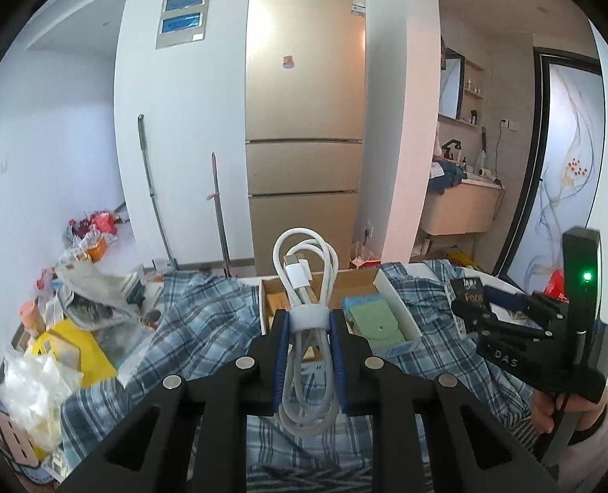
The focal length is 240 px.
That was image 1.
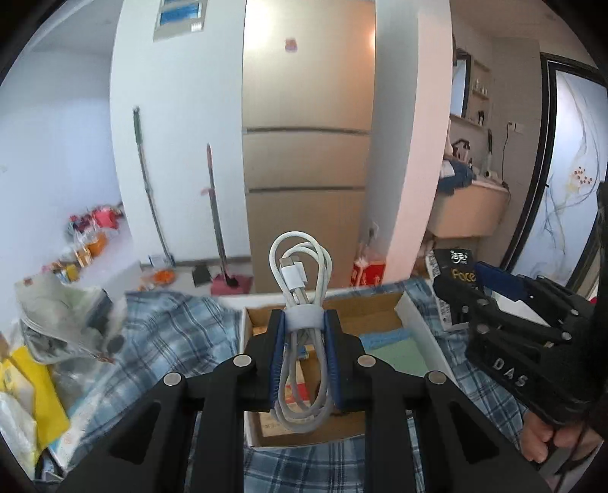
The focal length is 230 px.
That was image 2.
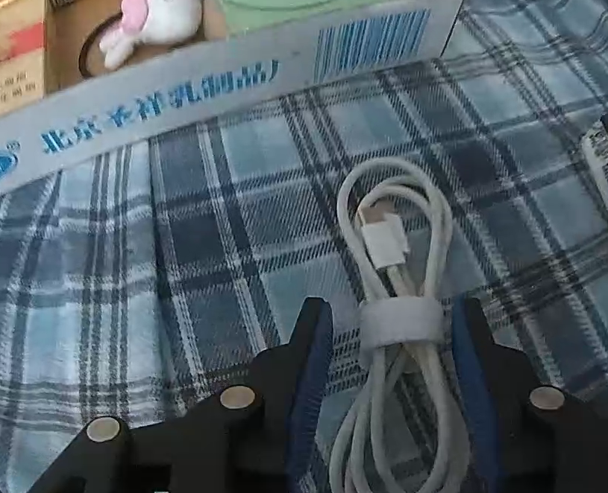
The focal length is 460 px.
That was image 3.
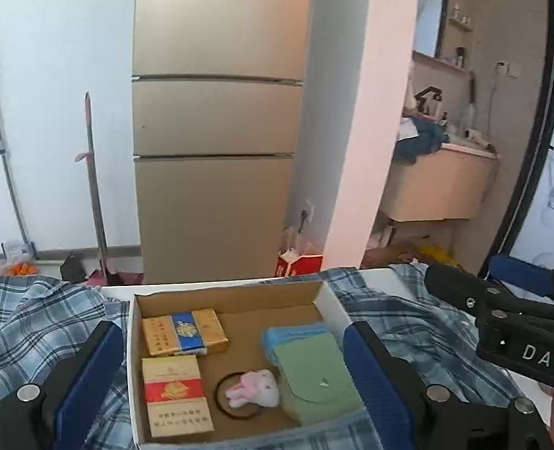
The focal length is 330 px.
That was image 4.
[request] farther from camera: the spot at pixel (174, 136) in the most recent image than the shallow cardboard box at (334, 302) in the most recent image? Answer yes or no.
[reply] Yes
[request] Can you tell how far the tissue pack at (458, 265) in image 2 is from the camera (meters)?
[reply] 0.15
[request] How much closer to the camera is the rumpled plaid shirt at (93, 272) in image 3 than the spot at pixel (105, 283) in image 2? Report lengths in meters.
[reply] 1.21
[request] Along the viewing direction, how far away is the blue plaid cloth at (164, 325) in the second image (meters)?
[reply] 0.27
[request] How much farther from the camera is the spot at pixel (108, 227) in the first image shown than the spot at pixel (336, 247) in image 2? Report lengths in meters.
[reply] 0.94
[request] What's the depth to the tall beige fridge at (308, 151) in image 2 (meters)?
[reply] 0.84
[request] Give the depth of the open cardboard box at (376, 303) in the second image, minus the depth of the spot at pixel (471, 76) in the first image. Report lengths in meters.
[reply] -0.92
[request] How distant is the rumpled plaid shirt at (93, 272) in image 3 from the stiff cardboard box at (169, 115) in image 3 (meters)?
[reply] 0.06
